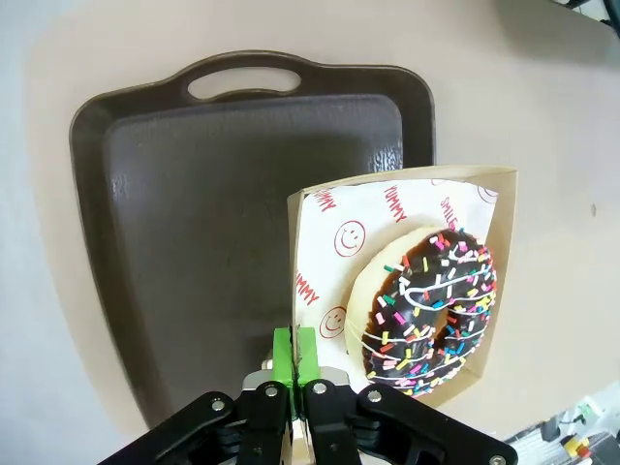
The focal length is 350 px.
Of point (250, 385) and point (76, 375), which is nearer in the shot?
point (250, 385)

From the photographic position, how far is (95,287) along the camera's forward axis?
0.883 feet

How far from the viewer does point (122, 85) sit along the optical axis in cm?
24.1

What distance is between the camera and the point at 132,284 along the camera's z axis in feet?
0.930

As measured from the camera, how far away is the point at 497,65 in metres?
0.274

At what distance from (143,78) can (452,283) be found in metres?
0.263

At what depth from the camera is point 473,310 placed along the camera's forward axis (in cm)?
15.8

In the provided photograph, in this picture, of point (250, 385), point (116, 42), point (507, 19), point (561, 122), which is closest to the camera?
point (250, 385)

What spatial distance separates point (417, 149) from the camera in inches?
10.71

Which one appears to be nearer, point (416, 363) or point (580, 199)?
point (416, 363)

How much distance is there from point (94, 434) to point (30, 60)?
1.355ft

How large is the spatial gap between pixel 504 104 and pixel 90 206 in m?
0.383

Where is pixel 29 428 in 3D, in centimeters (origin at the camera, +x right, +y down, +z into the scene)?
(-36.9, 25.4, 31.7)

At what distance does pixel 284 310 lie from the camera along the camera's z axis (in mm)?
306

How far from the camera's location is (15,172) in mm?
243

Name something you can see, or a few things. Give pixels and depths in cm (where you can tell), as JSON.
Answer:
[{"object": "donut", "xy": [431, 310], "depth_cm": 14.5}, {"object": "box wall", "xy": [406, 174]}]

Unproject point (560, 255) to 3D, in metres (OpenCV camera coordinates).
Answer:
(0.306, 0.019, 0.341)

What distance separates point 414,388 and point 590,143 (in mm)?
377
